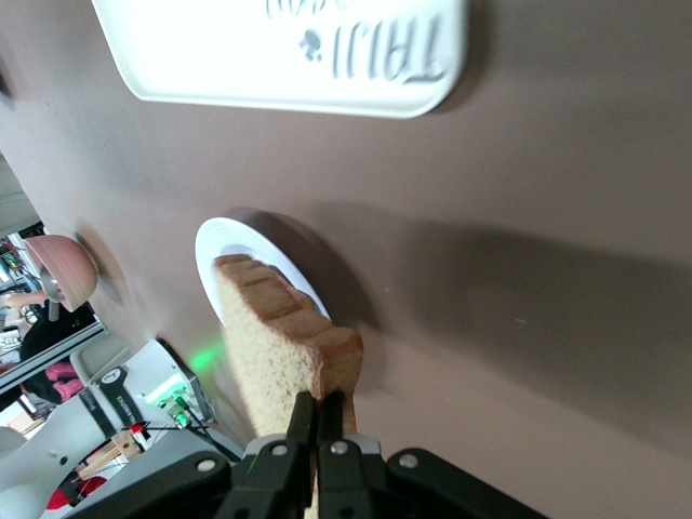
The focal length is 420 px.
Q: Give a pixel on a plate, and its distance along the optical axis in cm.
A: column 216, row 243, 42 cm
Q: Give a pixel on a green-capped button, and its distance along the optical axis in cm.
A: not visible
